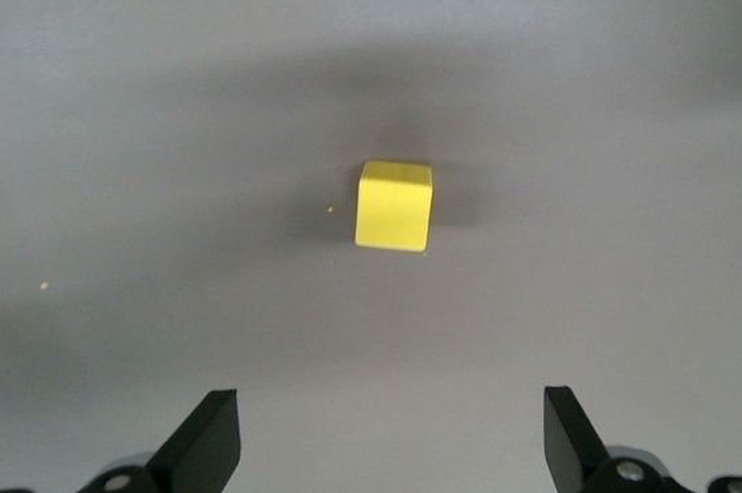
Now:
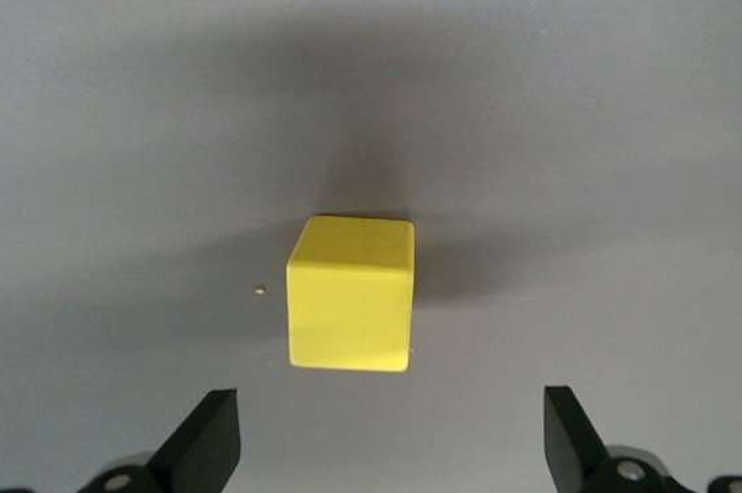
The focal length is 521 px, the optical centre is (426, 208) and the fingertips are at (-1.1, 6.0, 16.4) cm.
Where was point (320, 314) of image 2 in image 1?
[376, 210]
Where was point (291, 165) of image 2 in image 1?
[356, 129]
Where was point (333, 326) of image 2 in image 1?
[383, 218]
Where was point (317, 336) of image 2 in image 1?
[372, 225]
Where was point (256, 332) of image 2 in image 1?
[327, 236]
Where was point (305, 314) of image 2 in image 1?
[366, 210]
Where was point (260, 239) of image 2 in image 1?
[334, 173]
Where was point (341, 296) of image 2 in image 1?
[389, 200]
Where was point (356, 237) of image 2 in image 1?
[398, 168]
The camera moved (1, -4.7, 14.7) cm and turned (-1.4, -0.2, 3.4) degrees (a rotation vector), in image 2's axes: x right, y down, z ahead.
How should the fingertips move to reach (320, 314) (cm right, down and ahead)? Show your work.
Same point in image 1: (376, 210)
Lens distortion: small
With the camera's turn undone = (376, 210) rotated by (1.4, 0.2, -3.4) degrees = (378, 200)
Disparity in y = 200 - 314 = -114 px
Pixels from centre = 200 - 208 = -8 px
Depth = (focal length × move down - pixels from centre × move ahead) / disparity = (521 × (-4.7) - (-8) × 14.7) / (-114) = (-2448.7 - (-117.6)) / (-114) = -2331.1 / (-114) = 20.4 cm
Right of the camera = (x - centre x) × depth / focal length = (320 - 426) × 20.4 / 521 = -4.2 cm
Down from the camera = (y - centre y) × depth / focal length = (314 - 208) × 20.4 / 521 = 4.2 cm
From the fingertips = (right, down, depth) - fingertips = (-4.2, 4.2, 20.4) - (-1.1, 6.0, 16.4) = (-3.1, -1.8, 4.0) cm
Is that point where the fingertips would close? no
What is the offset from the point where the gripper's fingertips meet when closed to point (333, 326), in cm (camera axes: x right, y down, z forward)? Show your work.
Same point in image 1: (383, 218)
Lens distortion: small
With the camera's turn undone = (383, 218) rotated by (1.4, 0.2, -3.4) degrees = (385, 208)
Disparity in y = 208 - 326 = -118 px
Pixels from centre = 208 - 208 = 0 px
Depth = (focal length × move down - pixels from centre × move ahead) / disparity = (521 × (-4.7) - 0 × 14.7) / (-118) = (-2448.7 - 0) / (-118) = -2448.7 / (-118) = 20.8 cm
Right of the camera = (x - centre x) × depth / focal length = (333 - 426) × 20.8 / 521 = -3.7 cm
Down from the camera = (y - centre y) × depth / focal length = (326 - 208) × 20.8 / 521 = 4.7 cm
From the fingertips = (right, down, depth) - fingertips = (-3.7, 4.7, 20.8) - (-1.1, 6.0, 16.4) = (-2.6, -1.3, 4.4) cm
Is that point where the fingertips would close? no
